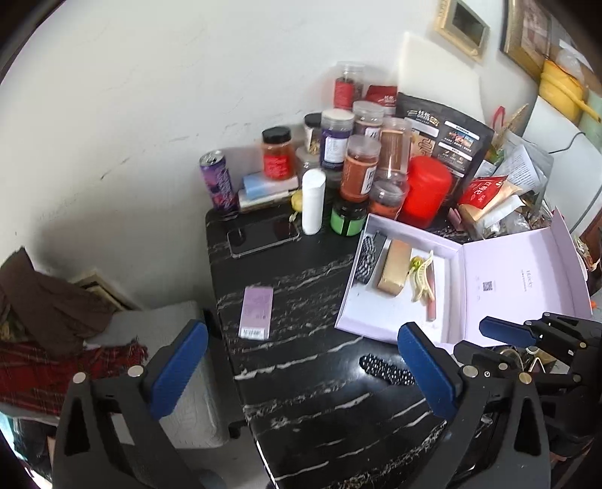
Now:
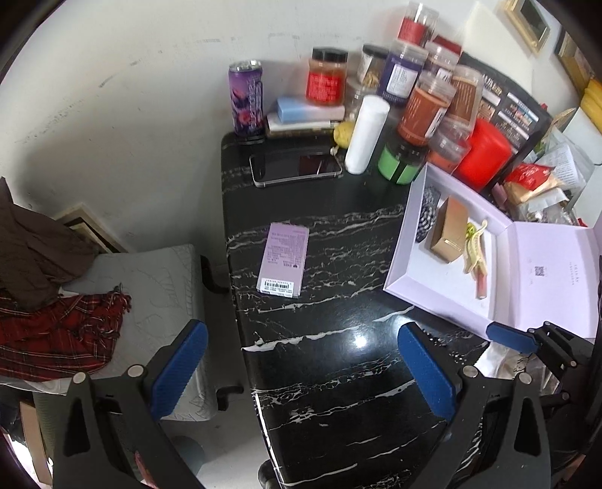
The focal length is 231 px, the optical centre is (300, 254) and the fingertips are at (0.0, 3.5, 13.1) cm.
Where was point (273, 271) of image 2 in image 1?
[248, 322]
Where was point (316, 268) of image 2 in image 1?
[281, 316]
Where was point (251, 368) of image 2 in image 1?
[241, 392]
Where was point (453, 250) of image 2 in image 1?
[395, 285]
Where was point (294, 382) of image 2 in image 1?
[271, 398]
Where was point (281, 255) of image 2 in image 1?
[253, 310]
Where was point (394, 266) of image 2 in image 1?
[340, 308]
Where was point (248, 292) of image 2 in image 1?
[233, 338]
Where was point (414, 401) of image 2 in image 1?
[371, 411]
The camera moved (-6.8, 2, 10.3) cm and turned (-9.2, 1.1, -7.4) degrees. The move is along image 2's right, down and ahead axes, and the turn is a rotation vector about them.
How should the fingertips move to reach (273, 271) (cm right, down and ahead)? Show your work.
Match in image 1: (248, 322)
Lens distortion: too large to triangulate
Depth ~ 26.5 cm
Right of the camera = (x - centre x) * depth / focal length = (273 - 300) * 26.5 / 231 = -3.1 cm
Down from the camera = (y - centre y) * depth / focal length = (271 - 254) * 26.5 / 231 = 2.0 cm
Offset = (right, down, depth) - fingertips = (-3.1, 2.0, 26.5) - (0.0, 3.5, 13.1) = (-3.1, -1.5, 13.4) cm
Would closing now pinch that exact spot? no
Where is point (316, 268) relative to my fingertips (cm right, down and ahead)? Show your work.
Match in image 1: (281, 316)
Lens distortion: small
Corrected for the turn = (281, 316) rotated by (9.2, -1.1, 7.4) degrees = (272, 275)
Parallax in x = 272 - 316 = -44 px
Pixels from centre = 272 - 300 = -28 px
Depth = (focal length * move right - pixels from centre * move ahead) / parallax = (231 * (-6.8) - (-28) * 10.3) / (-44) = (-1570.8 - (-288.4)) / (-44) = -1282.4 / (-44) = 29.1 cm
Right of the camera = (x - centre x) * depth / focal length = (316 - 300) * 29.1 / 231 = 2.0 cm
Down from the camera = (y - centre y) * depth / focal length = (268 - 254) * 29.1 / 231 = 1.8 cm
Offset = (right, down, depth) - fingertips = (2.0, 1.8, 29.1) - (0.0, 3.5, 13.1) = (2.0, -1.7, 16.0) cm
Would closing now pinch that exact spot? no
